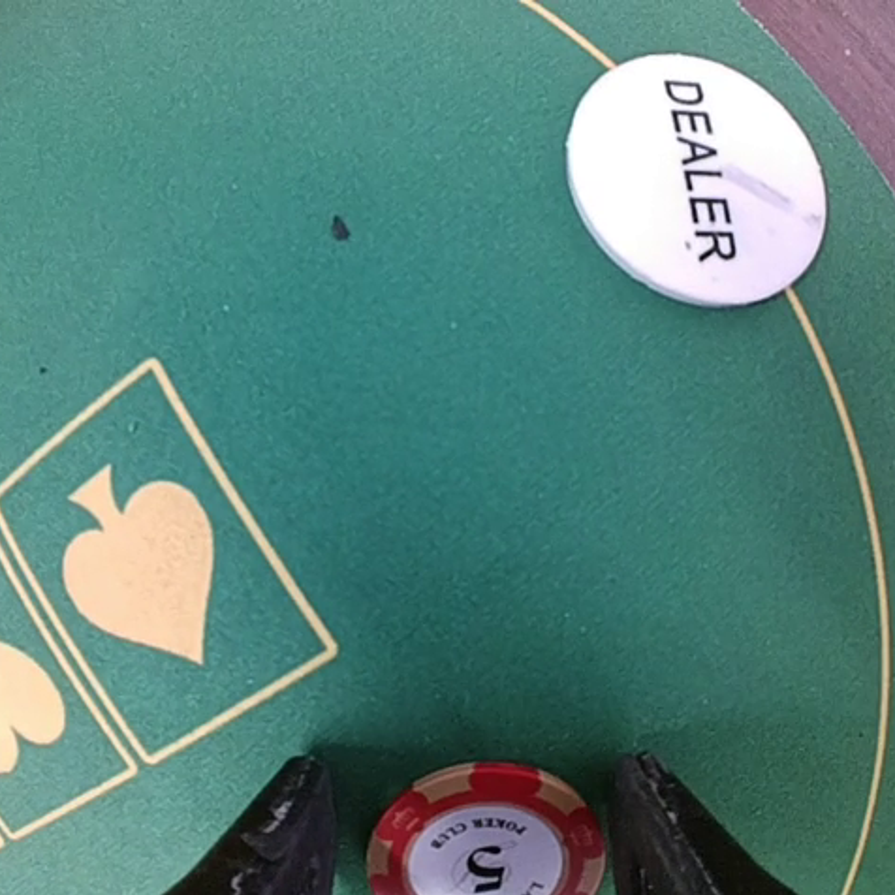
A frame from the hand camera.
**Which way should you move, and how far in each direction, so you point directly at the white disc near <698, 187> in cm?**
3.7 right, 8.8 up

**remaining end effector advance to the white disc near <698, 187> in cm? Number only.**
4.1

